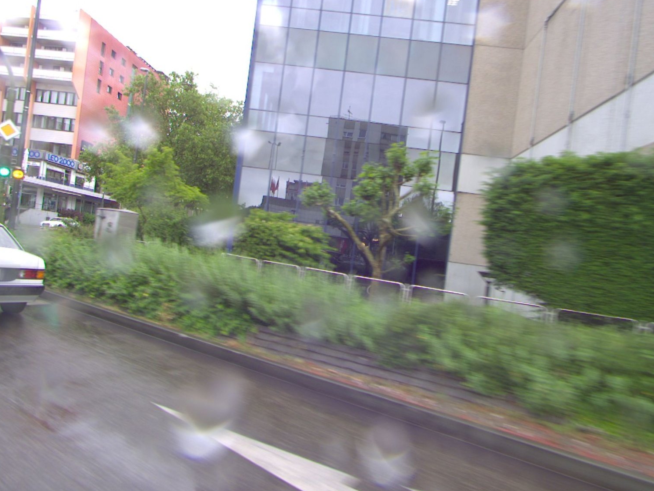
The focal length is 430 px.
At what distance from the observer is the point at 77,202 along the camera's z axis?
65.0 metres

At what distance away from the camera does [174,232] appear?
54.0 feet

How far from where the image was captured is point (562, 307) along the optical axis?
8321 mm

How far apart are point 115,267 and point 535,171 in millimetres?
8253

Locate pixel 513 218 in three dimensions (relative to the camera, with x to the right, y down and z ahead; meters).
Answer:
(3.82, -0.53, 8.80)

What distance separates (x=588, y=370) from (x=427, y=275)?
14749 millimetres

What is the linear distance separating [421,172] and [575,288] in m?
5.20

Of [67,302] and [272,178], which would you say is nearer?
[67,302]

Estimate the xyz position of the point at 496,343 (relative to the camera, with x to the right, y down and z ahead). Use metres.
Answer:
(1.98, 1.10, 5.00)

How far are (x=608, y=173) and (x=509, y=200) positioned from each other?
175cm

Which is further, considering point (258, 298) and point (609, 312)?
point (609, 312)

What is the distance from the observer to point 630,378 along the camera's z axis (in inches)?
165

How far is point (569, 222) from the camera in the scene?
8280mm

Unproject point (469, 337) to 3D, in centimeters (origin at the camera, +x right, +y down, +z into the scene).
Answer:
(177, 110, 531)

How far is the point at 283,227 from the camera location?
1235cm

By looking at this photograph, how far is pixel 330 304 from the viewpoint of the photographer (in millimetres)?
6200

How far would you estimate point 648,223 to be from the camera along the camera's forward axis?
7706mm

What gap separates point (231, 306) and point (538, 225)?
6165mm

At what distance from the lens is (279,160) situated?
19627mm

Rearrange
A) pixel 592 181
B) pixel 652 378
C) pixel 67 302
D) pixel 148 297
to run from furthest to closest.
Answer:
pixel 592 181 → pixel 67 302 → pixel 148 297 → pixel 652 378

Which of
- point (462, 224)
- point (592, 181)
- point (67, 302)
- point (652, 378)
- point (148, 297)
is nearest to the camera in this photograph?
point (652, 378)

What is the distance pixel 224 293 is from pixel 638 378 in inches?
206

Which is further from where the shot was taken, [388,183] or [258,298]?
[388,183]
